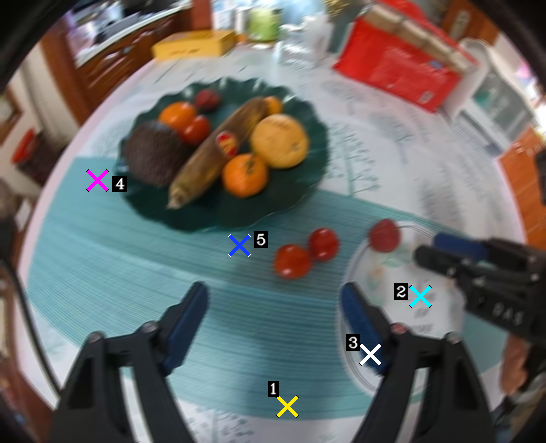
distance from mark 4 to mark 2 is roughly forty-one centimetres
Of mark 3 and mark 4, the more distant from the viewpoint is mark 4.
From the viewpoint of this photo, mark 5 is eighteen centimetres away.
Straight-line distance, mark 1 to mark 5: fifteen centimetres.
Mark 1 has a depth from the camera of thirteen centimetres.
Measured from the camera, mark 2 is eighteen centimetres away.
